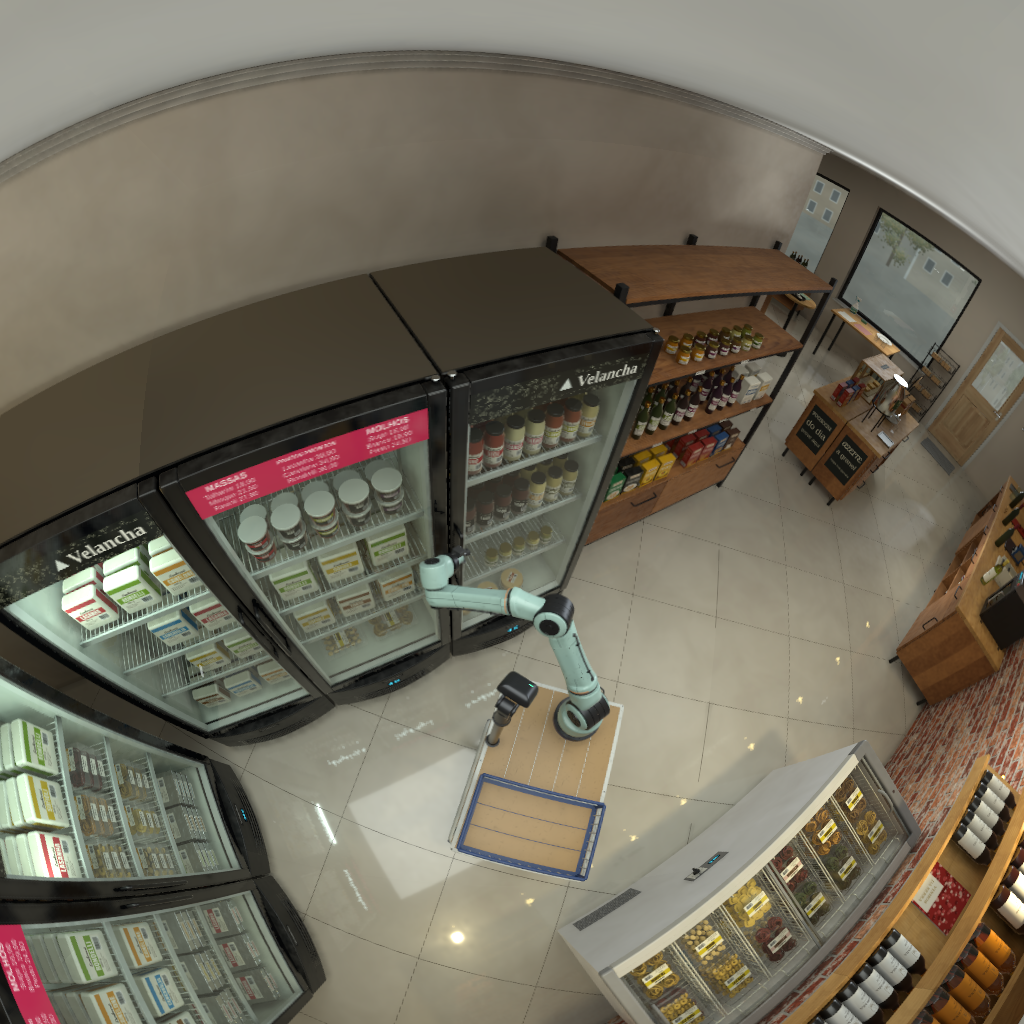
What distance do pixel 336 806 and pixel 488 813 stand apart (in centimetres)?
124.5

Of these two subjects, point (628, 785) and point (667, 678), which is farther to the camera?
point (667, 678)

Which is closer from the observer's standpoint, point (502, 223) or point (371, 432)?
point (371, 432)

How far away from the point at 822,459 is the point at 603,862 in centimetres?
371.0

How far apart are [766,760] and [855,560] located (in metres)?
2.104

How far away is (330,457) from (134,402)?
24.67 inches

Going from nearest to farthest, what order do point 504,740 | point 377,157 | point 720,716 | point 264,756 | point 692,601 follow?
point 377,157 → point 504,740 → point 264,756 → point 720,716 → point 692,601

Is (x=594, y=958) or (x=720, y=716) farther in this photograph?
(x=720, y=716)

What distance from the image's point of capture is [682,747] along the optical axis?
97.11 inches

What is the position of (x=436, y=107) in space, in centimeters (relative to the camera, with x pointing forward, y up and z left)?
(113.4, 130.8, 24.4)

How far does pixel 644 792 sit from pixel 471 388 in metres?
2.370

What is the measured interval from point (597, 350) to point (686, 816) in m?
2.506

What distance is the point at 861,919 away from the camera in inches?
44.39

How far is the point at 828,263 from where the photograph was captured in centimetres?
552.1

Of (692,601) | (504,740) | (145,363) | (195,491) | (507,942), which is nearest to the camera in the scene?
(195,491)

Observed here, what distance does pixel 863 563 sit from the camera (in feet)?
11.266

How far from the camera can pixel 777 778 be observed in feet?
6.995

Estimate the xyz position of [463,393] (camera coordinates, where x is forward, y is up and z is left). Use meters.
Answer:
(1.142, 0.292, 0.119)

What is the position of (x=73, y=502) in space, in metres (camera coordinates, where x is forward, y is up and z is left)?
(0.783, 0.022, 1.032)

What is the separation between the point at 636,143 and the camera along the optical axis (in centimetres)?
153.7

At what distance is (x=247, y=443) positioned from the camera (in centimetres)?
94.5

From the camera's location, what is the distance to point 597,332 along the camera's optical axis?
1323 mm

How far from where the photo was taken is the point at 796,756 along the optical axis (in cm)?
243.0
